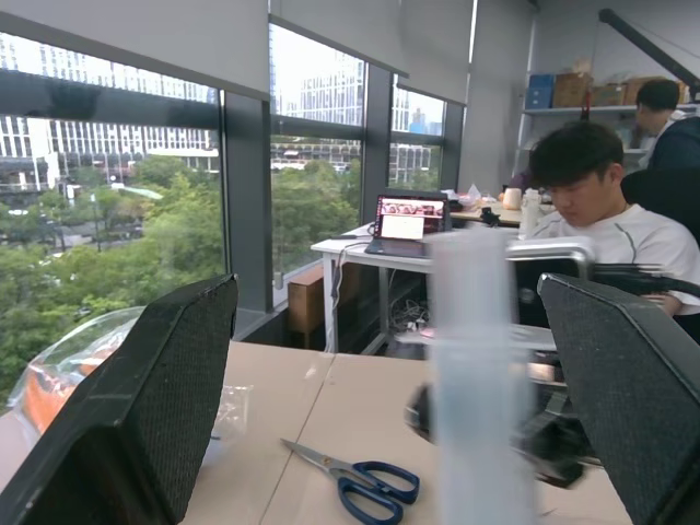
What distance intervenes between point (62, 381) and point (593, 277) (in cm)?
54.6

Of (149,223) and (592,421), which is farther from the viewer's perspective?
(149,223)

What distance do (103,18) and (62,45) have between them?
98 millimetres

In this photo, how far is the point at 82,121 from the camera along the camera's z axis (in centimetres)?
100.7

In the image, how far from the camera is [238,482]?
0.448 metres

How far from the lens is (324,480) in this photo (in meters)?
0.455

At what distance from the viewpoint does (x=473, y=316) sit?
0.149 meters

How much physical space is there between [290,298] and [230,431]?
116.1 centimetres

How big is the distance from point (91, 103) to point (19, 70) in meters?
0.155

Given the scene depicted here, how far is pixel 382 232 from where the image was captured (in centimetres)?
164.3

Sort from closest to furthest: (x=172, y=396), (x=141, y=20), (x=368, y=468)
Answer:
(x=172, y=396) < (x=368, y=468) < (x=141, y=20)

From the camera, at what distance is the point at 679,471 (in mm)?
59

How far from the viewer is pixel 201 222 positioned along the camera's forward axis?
4.495 ft

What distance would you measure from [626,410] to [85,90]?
122.5 cm

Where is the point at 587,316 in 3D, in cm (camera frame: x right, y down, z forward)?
(4.6, 0.9, 8.3)

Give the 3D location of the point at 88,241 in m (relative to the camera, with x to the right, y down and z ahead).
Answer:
(-0.643, -0.065, 1.057)

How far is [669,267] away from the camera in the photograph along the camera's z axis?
914mm

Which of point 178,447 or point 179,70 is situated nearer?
point 178,447

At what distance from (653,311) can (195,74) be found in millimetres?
1149

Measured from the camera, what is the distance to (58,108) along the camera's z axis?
956mm

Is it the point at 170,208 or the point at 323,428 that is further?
the point at 170,208

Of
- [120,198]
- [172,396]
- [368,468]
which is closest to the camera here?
[172,396]

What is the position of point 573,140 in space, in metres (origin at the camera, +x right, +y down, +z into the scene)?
(0.519, -0.294, 0.992)
